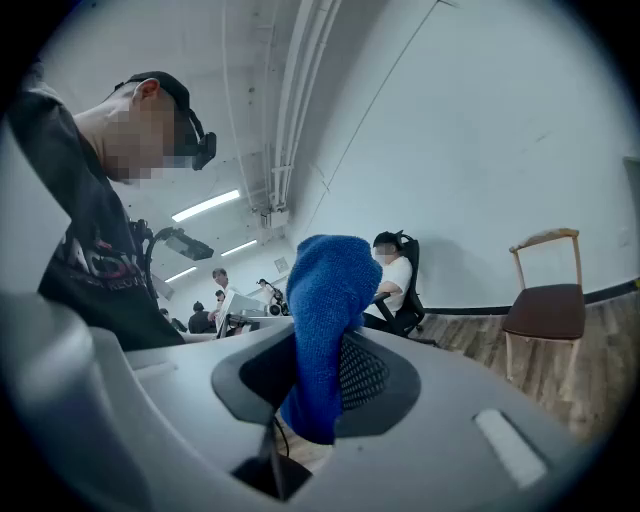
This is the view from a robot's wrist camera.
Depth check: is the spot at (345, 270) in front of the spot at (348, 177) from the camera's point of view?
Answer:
Yes
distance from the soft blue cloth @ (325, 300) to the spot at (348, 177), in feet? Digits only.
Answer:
6.2
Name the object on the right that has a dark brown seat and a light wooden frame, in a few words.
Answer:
a wooden chair
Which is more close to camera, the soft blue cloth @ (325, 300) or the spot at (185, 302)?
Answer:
soft blue cloth @ (325, 300)
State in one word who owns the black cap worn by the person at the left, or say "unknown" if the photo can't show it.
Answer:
Unknown
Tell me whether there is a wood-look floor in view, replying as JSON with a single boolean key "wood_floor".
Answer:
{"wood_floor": true}
